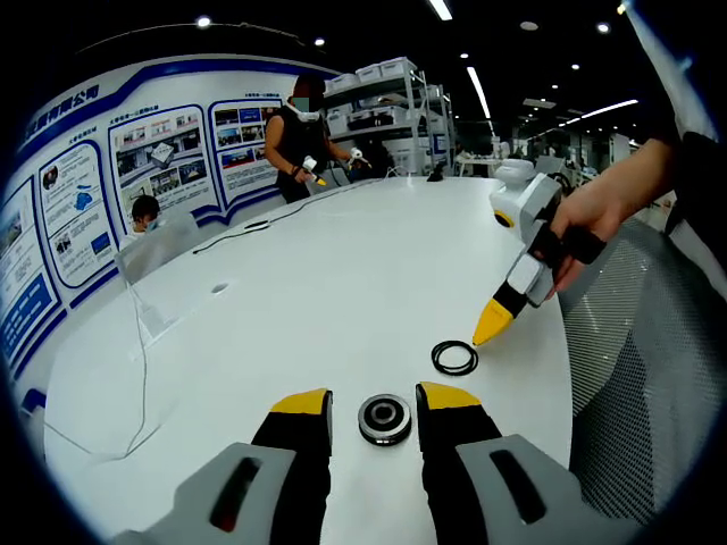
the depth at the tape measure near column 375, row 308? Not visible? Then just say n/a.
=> n/a
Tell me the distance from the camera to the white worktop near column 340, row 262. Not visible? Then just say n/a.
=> 47.4 cm
